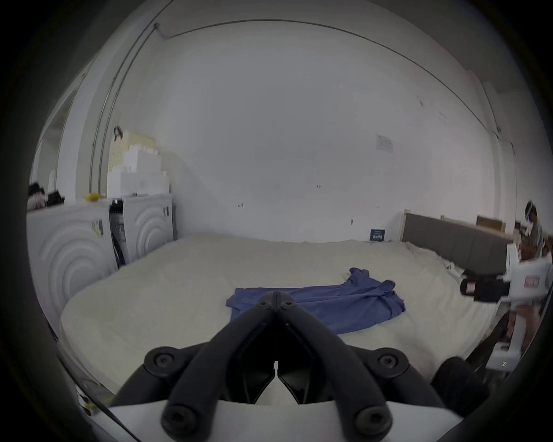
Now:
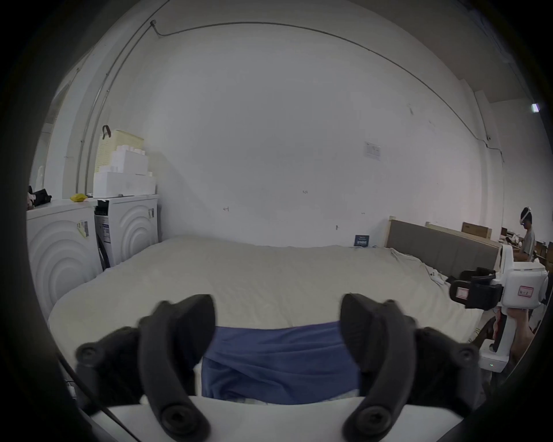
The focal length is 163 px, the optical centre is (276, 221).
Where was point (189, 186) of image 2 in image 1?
[203, 184]
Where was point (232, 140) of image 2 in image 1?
[244, 138]
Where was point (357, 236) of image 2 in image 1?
[372, 231]
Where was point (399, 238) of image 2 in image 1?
[414, 232]
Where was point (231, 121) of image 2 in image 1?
[242, 119]
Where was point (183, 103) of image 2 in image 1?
[193, 103]
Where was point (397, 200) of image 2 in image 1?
[412, 193]
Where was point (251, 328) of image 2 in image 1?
hidden
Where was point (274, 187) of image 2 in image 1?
[288, 182]
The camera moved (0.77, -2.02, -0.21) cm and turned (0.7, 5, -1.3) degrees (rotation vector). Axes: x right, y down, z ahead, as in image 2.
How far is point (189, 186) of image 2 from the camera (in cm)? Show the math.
Match in image 1: (203, 184)
Lens distortion: too large to triangulate
Depth by eye ≈ 125.6 cm
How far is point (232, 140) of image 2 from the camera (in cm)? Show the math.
Match in image 1: (244, 138)
Lens distortion: too large to triangulate
Depth by eye ≈ 123.3 cm
